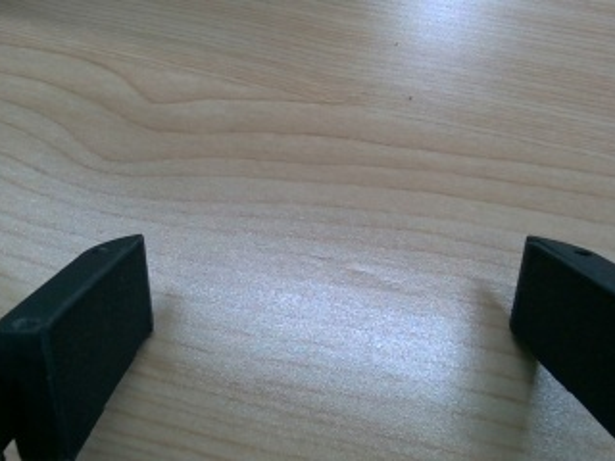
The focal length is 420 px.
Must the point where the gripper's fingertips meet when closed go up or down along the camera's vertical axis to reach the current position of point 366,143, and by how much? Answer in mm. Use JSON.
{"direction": "up", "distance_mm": 33}

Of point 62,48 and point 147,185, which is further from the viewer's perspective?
point 62,48

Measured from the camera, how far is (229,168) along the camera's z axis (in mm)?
121

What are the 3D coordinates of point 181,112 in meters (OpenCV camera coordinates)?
(-0.040, -0.037, 0.130)

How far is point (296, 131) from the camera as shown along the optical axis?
12.8cm

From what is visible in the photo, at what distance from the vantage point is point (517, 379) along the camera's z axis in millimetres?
96

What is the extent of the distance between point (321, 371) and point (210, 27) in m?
0.125

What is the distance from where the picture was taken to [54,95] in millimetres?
133

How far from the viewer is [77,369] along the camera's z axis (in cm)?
6.1

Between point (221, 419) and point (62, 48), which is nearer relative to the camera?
point (221, 419)

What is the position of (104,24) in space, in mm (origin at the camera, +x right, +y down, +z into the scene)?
(-74, -76, 149)

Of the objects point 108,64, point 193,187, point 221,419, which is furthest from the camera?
point 108,64

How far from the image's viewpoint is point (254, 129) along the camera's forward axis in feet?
0.419

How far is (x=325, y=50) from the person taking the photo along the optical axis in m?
0.145

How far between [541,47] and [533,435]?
12.7 cm

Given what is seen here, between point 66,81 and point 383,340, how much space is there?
0.425 feet

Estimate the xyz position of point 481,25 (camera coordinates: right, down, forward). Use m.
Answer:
(0.063, -0.074, 0.153)

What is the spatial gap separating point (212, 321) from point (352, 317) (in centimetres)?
3.4

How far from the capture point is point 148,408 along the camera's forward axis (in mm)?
90

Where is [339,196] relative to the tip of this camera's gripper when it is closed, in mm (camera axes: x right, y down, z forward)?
(4, -16, 5)

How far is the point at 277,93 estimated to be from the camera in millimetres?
135

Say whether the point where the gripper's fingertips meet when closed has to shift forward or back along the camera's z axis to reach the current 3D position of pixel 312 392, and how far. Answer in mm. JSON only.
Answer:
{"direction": "back", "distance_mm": 20}

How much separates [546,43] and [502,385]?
12.2 centimetres

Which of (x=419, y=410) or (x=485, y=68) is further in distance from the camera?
(x=485, y=68)

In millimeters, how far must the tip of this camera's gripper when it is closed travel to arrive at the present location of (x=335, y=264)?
6

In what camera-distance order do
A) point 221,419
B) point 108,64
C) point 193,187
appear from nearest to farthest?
point 221,419 → point 193,187 → point 108,64
